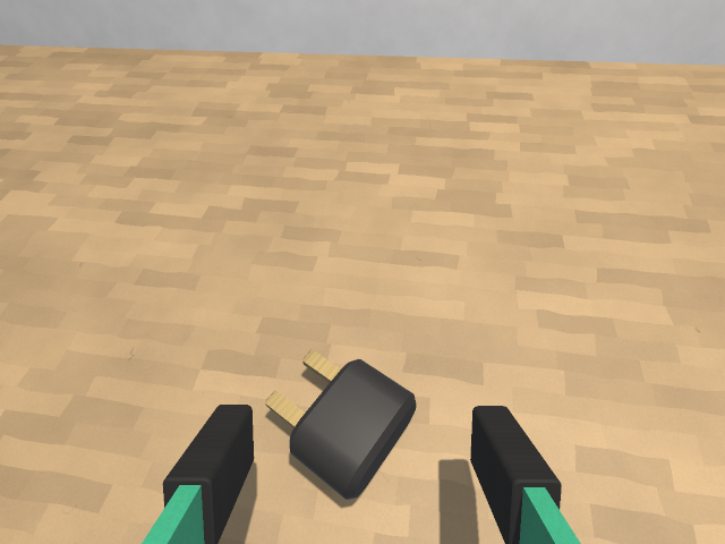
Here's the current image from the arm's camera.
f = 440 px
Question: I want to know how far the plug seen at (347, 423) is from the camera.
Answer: 153mm.

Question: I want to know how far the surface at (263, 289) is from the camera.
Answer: 220mm.

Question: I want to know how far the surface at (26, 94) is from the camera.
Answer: 355mm.

